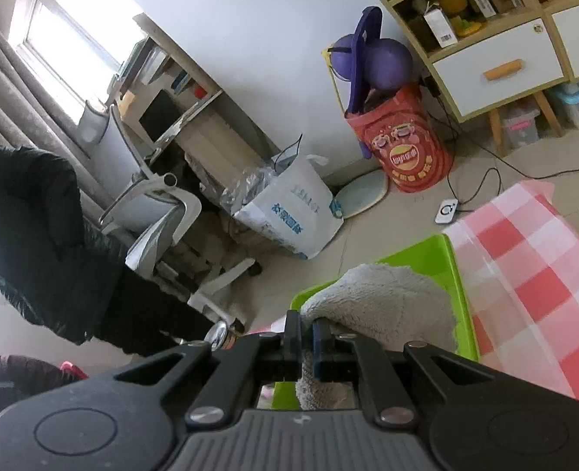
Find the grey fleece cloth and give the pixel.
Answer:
(379, 303)

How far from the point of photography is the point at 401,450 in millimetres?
44

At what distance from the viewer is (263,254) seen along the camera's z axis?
5.054 ft

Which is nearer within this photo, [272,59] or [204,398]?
[204,398]

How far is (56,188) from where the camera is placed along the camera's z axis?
639mm

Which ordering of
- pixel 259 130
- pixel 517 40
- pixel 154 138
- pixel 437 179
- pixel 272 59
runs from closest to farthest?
pixel 517 40 → pixel 437 179 → pixel 272 59 → pixel 259 130 → pixel 154 138

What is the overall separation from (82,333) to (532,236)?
1009mm

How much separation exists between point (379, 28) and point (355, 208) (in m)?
0.687

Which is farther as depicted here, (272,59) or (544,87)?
(272,59)

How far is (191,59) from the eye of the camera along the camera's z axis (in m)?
1.223

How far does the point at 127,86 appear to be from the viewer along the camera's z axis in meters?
1.468

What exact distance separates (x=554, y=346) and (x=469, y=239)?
0.679 feet

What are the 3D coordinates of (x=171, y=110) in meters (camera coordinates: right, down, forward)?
(-0.632, -0.667, 1.562)

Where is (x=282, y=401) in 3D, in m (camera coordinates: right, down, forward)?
(-0.011, 0.206, 0.365)

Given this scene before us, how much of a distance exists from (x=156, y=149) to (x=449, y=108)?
1117mm

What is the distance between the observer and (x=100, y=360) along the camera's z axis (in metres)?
1.504

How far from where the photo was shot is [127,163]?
118.9cm

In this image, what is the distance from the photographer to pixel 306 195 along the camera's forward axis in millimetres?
1185
